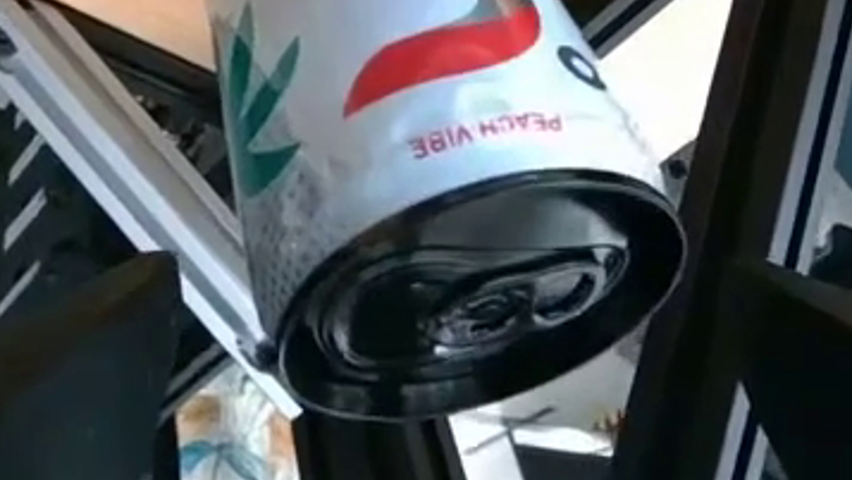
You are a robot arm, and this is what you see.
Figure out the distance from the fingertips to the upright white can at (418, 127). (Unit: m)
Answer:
0.031 m.
